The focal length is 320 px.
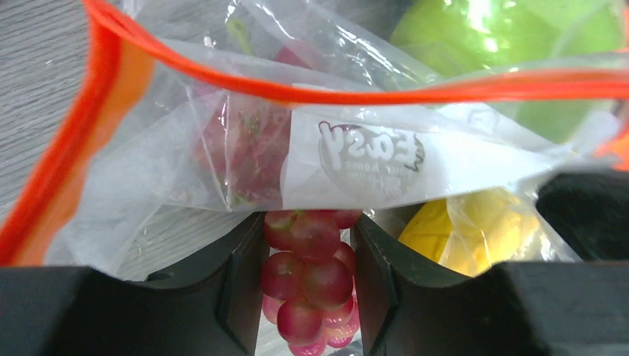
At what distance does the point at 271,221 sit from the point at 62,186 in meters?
0.097

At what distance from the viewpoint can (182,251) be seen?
160 millimetres

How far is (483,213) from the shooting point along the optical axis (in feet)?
0.450

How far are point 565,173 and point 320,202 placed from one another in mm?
65

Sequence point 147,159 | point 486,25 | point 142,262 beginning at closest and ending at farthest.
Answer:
point 486,25 → point 147,159 → point 142,262

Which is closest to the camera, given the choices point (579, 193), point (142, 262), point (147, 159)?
point (579, 193)

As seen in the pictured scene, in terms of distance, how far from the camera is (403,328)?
6.8cm

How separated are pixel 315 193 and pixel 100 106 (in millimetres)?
106

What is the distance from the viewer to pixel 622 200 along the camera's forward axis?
0.231 ft

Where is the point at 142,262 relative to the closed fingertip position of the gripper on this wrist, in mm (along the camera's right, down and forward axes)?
(-82, 23, 7)

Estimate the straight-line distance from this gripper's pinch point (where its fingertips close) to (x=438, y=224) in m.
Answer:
0.064

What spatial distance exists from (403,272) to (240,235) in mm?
58

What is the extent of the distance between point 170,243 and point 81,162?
5.3 centimetres

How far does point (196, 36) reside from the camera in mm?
136

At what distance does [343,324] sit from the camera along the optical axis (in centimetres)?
12.2

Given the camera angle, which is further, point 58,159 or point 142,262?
point 142,262

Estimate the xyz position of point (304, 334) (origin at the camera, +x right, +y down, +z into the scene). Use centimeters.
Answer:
(-0.3, 5.4, 11.0)

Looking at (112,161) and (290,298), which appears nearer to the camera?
(290,298)

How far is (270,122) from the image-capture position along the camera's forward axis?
0.097 m

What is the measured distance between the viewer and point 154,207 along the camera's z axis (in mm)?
147

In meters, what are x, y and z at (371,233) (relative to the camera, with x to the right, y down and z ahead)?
(0.020, 0.020, 0.113)

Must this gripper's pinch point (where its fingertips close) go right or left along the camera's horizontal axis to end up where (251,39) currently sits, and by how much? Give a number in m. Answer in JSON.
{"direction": "left", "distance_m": 0.024}

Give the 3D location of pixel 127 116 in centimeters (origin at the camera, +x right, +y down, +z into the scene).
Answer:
(-8.1, -2.7, 13.8)

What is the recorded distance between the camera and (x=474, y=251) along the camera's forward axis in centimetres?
14.3

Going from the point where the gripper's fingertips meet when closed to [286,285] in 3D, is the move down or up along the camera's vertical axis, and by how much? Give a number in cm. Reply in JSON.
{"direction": "down", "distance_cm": 2.0}

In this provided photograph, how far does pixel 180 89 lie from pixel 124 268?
92mm

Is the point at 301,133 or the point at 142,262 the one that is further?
the point at 142,262
